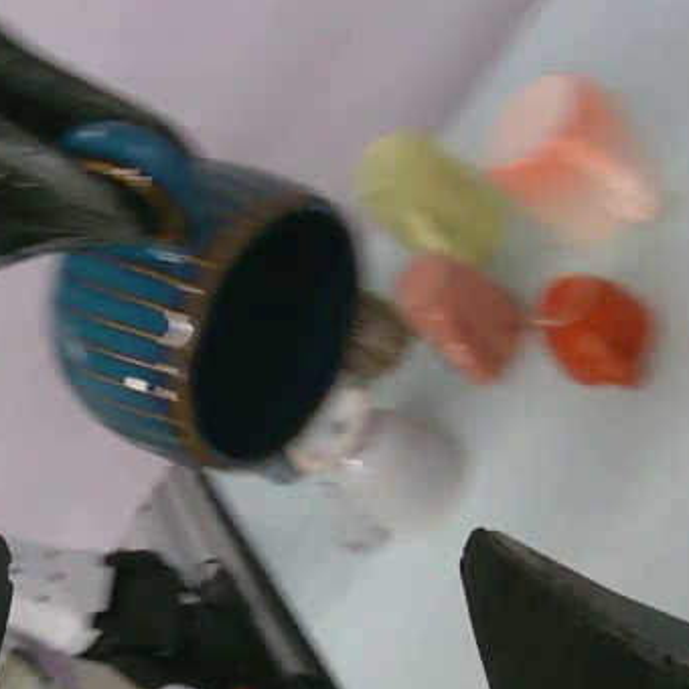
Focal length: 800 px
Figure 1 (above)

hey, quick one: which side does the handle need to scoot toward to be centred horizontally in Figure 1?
Right
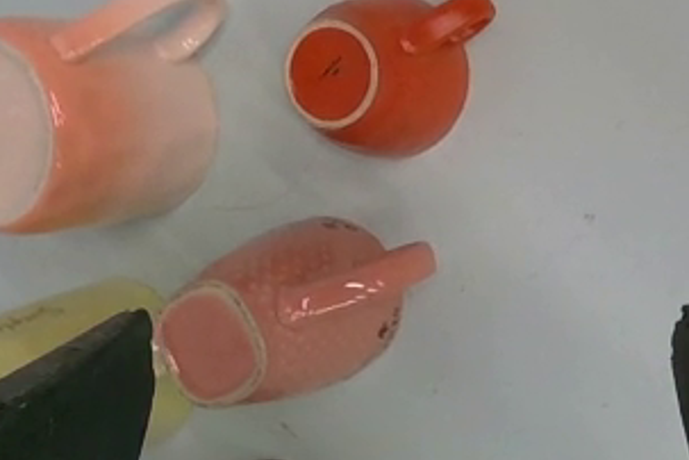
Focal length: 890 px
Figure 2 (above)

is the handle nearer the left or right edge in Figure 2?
Right
